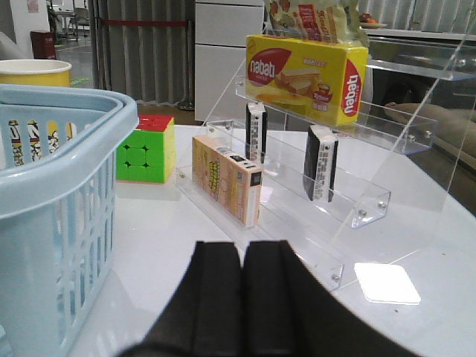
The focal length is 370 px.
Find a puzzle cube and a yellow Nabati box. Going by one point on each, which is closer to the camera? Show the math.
Puzzle cube: pixel (146, 149), depth ≈ 58.0 cm
Yellow Nabati box: pixel (309, 67), depth ≈ 45.9 cm
Comparison: 45.9 < 58.0
Answer: yellow Nabati box
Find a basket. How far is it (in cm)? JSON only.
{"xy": [52, 201], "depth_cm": 19.9}
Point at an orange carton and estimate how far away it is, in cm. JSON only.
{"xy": [227, 179], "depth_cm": 50.3}
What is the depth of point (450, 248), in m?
0.480
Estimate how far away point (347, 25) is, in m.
0.463
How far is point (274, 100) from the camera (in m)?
0.528
